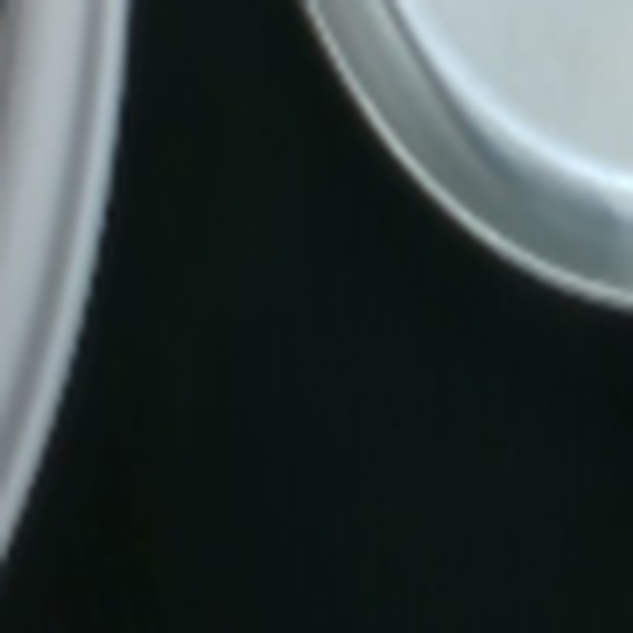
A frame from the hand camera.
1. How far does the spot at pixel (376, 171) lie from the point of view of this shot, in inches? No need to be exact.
12
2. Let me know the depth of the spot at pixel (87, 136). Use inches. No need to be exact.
12
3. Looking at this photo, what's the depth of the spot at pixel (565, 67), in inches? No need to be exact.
12
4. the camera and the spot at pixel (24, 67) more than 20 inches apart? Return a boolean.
false
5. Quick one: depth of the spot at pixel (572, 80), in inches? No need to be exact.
12
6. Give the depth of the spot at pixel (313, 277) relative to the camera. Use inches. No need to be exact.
12
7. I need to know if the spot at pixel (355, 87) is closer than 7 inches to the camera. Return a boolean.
false
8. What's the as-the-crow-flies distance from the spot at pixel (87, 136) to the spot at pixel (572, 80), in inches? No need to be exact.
3
